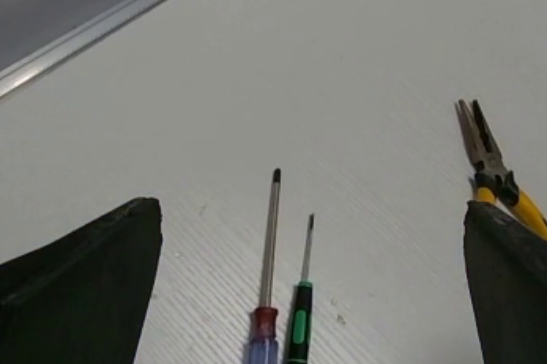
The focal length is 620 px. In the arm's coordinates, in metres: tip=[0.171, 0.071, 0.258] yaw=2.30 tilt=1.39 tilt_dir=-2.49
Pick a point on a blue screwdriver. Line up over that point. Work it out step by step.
Blue screwdriver: at (260, 363)
Where the gripper would land: (160, 361)
Offset right in the picture ≈ 0.056 m
Offset up in the picture ≈ 0.001 m
Picture right, in the arm's axes = (cos(yaw), sin(yaw)) = (cos(2.30), sin(2.30)) = (-0.666, 0.746)
Picture up, in the arm's axes = (-sin(yaw), cos(yaw)) = (-0.746, -0.666)
Move = offset right × picture right + offset up × picture up = 0.056 × (-0.666, 0.746) + 0.001 × (-0.746, -0.666) = (-0.038, 0.041) m
Target = tip + move = (0.171, 0.071) + (-0.038, 0.041) = (0.133, 0.112) m
Length of the move = √((-0.038)² + 0.041²) = 0.056 m
Lined up already (within 0.02 m)? 0.056 ≥ 0.02, so no
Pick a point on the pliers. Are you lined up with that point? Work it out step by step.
Pliers: at (495, 185)
Where the gripper would land: (160, 361)
Offset right in the picture ≈ 0.233 m
Offset up in the picture ≈ 0.143 m
Picture right, in the arm's axes = (cos(yaw), sin(yaw)) = (cos(2.30), sin(2.30)) = (-0.666, 0.746)
Picture up, in the arm's axes = (-sin(yaw), cos(yaw)) = (-0.746, -0.666)
Move = offset right × picture right + offset up × picture up = 0.233 × (-0.666, 0.746) + 0.143 × (-0.746, -0.666) = (-0.262, 0.079) m
Target = tip + move = (0.171, 0.071) + (-0.262, 0.079) = (-0.091, 0.150) m
Length of the move = √((-0.262)² + 0.079²) = 0.274 m
Lined up (within 0.02 m)? 0.274 ≥ 0.02, so no
